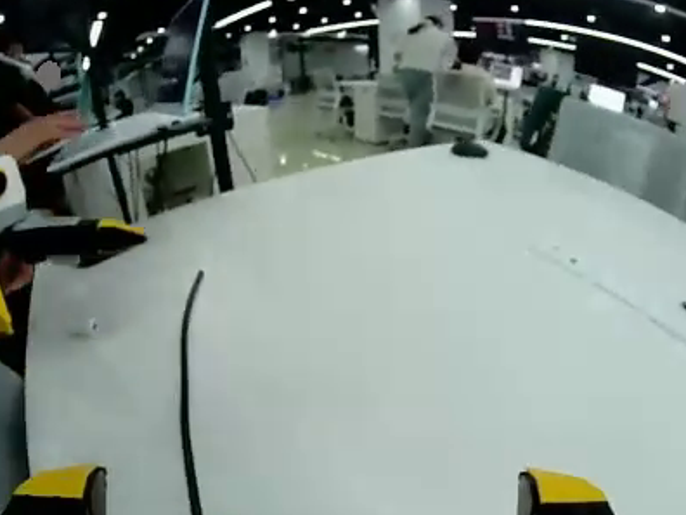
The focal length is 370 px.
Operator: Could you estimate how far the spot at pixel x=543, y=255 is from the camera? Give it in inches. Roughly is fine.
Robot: It's roughly 17 inches from the lens.
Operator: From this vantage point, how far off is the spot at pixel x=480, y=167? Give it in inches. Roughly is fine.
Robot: Depth: 31 inches.
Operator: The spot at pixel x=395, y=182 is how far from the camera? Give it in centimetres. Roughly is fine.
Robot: 66 centimetres.
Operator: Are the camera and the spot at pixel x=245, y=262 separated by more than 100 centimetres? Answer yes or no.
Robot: no
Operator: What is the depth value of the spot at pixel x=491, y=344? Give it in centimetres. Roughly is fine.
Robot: Looks like 29 centimetres.
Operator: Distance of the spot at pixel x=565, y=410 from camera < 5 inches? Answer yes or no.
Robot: no
